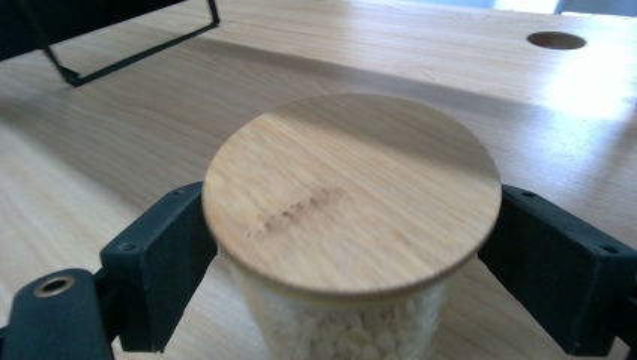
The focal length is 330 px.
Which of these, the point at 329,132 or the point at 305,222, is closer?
the point at 305,222

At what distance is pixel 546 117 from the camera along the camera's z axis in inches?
8.85

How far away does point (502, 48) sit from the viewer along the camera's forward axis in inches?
12.39

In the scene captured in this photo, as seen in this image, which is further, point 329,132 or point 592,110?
point 592,110

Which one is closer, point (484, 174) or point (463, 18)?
point (484, 174)

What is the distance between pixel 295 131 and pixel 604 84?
28.7 centimetres

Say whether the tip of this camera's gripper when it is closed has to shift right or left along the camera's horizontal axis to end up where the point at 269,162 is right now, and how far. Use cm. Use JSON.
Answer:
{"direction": "left", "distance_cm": 2.1}

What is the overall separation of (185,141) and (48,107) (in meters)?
0.17

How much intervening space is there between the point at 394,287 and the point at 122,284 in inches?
2.03

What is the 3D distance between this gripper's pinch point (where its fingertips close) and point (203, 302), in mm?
81

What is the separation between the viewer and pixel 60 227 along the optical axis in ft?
0.60

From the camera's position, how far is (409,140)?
0.274 feet

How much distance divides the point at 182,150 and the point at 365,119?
0.17 metres

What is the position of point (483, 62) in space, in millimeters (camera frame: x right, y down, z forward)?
(151, -107, 296)

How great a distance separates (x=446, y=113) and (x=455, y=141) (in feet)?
0.56

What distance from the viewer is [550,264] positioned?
71 millimetres

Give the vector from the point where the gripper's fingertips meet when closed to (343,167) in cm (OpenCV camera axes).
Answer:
(-0.3, -0.9, -3.5)

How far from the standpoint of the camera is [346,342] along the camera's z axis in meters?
0.06

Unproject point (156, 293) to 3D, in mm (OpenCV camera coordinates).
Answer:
(-33, 24, 67)

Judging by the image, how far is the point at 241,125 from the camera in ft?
0.81

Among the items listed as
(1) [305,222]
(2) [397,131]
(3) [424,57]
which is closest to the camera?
(1) [305,222]

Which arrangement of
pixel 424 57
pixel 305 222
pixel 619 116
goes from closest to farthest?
pixel 305 222 → pixel 619 116 → pixel 424 57

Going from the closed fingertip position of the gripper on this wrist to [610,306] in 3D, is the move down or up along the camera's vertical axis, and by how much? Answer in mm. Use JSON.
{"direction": "down", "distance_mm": 18}

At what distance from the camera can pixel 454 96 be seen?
254 millimetres

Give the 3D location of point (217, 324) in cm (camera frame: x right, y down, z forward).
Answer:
(-4.2, 6.0, 13.4)

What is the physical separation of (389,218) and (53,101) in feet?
1.21

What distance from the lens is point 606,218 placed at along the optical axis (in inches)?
6.23
